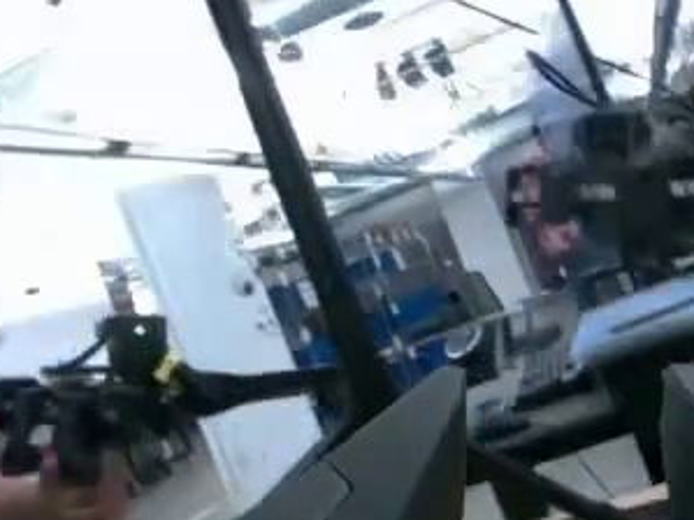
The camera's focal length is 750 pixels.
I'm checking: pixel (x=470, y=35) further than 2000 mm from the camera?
yes
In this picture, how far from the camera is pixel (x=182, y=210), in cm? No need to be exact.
~498 cm
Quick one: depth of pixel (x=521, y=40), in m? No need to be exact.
~4.84 m
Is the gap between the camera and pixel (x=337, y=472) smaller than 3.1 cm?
no
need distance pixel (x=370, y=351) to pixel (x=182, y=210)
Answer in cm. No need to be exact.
~434 cm
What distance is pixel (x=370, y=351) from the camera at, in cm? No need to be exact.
~78 cm
